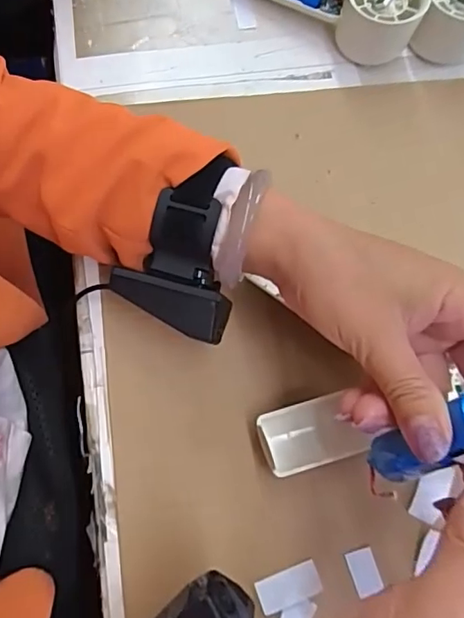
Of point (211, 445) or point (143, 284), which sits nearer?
point (143, 284)

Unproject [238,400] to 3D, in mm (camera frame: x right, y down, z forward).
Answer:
(1, 54, 357)

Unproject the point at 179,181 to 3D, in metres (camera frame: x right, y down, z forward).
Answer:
(-0.029, -0.070, 0.272)

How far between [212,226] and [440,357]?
4.93 inches

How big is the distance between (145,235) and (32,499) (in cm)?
22.2

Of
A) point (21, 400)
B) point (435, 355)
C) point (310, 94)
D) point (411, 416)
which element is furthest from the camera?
point (310, 94)

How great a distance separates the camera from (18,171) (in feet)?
0.92

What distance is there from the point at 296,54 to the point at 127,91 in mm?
142

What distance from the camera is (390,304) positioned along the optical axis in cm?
24.6

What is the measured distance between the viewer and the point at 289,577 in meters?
0.33

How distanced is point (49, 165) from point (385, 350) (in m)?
0.20

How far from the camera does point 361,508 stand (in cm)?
34.8

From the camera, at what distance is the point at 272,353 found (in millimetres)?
355

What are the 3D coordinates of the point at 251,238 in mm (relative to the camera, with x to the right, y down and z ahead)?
(9, -38, 269)

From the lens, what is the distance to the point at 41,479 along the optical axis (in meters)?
0.40

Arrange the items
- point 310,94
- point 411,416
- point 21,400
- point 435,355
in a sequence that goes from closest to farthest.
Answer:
point 411,416, point 435,355, point 21,400, point 310,94

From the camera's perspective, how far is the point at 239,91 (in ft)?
1.26

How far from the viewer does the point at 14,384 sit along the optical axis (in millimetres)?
340

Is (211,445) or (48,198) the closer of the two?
(48,198)

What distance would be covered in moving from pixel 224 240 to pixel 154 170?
0.05 metres

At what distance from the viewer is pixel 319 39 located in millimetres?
405

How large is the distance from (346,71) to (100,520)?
1.195 feet
